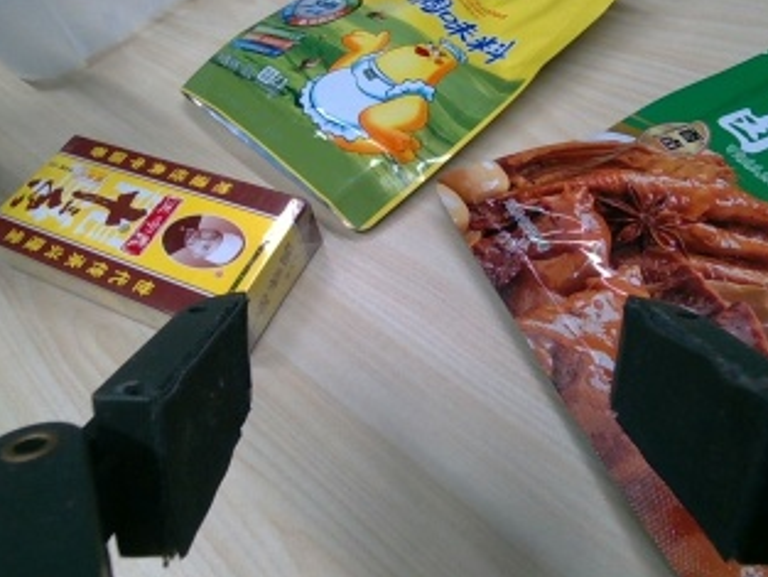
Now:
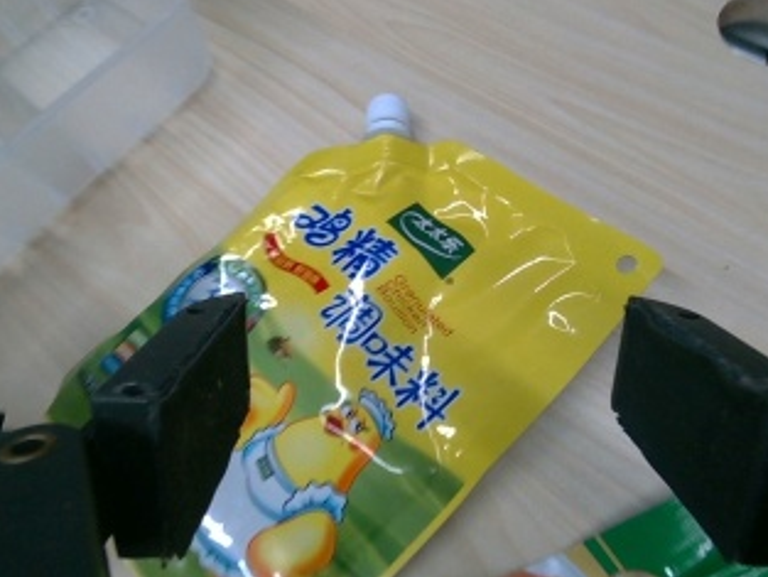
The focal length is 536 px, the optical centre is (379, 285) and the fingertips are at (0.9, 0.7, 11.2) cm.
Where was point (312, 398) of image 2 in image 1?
[404, 37]
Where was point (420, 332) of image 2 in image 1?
[481, 17]
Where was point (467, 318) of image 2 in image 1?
[516, 10]
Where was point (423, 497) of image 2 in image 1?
[493, 94]
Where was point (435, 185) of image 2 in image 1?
out of view
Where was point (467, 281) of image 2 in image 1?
out of view
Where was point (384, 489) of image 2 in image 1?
[463, 88]
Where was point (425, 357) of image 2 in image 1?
[486, 29]
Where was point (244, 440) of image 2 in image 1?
[352, 62]
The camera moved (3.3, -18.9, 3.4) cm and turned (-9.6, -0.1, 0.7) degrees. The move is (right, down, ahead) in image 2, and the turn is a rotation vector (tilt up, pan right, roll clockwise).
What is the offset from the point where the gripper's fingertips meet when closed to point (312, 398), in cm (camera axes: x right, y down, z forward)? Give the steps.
Same point in image 1: (404, 37)
Lens distortion: small
With the camera's turn undone = (404, 37) rotated by (9.6, 0.1, -0.7) degrees = (404, -83)
Disparity in y = -83 - 398 = -481 px
Pixels from centre = -83 - 285 = -368 px
Depth = (focal length * move down - pixels from centre * move ahead) / disparity = (536 * (-18.9) - (-368) * 3.4) / (-481) = (-10130.4 - (-1251.2)) / (-481) = -8879.2 / (-481) = 18.5 cm
Right of the camera = (x - centre x) * depth / focal length = (312 - 379) * 18.5 / 536 = -2.3 cm
Down from the camera = (y - centre y) * depth / focal length = (398 - 285) * 18.5 / 536 = 3.9 cm
From the fingertips = (right, down, depth) - fingertips = (-2.3, 3.9, 18.5) - (0.9, 0.7, 11.2) = (-3.2, 3.2, 7.3) cm
Between the fingers? no
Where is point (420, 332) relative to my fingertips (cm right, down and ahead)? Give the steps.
Same point in image 1: (481, 17)
Lens distortion: small
With the camera's turn undone = (481, 17) rotated by (9.6, 0.1, -0.7) degrees = (489, -108)
Disparity in y = -108 - 332 = -440 px
Pixels from centre = -108 - 285 = -393 px
Depth = (focal length * move down - pixels from centre * move ahead) / disparity = (536 * (-18.9) - (-393) * 3.4) / (-440) = (-10130.4 - (-1336.2)) / (-440) = -8794.2 / (-440) = 20.0 cm
Right of the camera = (x - centre x) * depth / focal length = (420 - 379) * 20.0 / 536 = 1.5 cm
Down from the camera = (y - centre y) * depth / focal length = (332 - 285) * 20.0 / 536 = 1.8 cm
From the fingertips = (right, down, depth) - fingertips = (1.5, 1.8, 20.0) - (0.9, 0.7, 11.2) = (0.6, 1.1, 8.8) cm
Between the fingers? no
